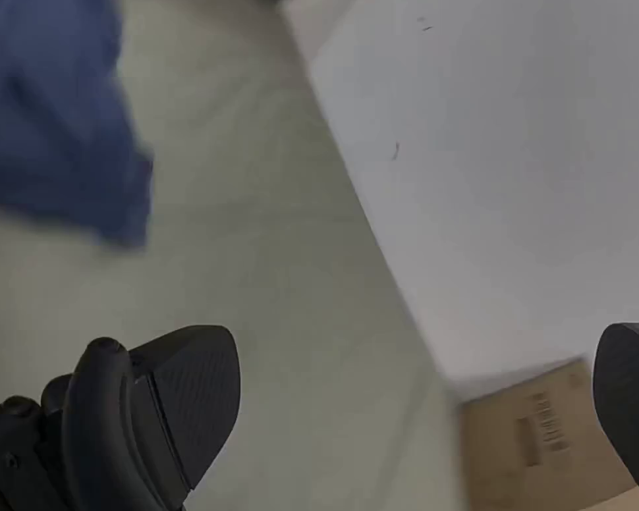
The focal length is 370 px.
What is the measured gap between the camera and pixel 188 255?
17.15 inches

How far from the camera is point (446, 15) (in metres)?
0.891

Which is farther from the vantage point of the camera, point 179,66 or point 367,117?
point 367,117

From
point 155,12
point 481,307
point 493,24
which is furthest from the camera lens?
point 481,307

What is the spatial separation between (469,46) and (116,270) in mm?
1041

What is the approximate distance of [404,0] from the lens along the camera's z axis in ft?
3.007

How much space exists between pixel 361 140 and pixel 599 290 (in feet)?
3.022

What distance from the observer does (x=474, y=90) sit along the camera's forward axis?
0.935m

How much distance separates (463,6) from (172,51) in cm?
86.5

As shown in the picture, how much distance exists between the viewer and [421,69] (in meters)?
0.967

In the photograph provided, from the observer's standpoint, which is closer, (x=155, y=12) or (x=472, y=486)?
(x=155, y=12)

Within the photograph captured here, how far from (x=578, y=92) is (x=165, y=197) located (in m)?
1.087

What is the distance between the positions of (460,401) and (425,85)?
43.31 inches

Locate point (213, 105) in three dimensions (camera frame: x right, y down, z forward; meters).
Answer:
(-0.179, -0.226, 0.559)

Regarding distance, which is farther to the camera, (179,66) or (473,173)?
(473,173)

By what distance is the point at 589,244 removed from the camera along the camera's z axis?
3.128 feet

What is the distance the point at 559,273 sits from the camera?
1.012 m

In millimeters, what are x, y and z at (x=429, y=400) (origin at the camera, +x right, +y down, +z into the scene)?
(280, 413, 981)

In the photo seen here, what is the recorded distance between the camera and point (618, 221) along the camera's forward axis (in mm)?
899

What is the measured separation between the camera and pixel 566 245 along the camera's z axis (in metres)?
0.979

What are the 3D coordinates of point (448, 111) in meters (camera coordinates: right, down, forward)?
(0.369, -0.414, 0.980)

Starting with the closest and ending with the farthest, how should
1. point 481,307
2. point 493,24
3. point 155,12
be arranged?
point 155,12
point 493,24
point 481,307

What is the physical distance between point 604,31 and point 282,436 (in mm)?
1274
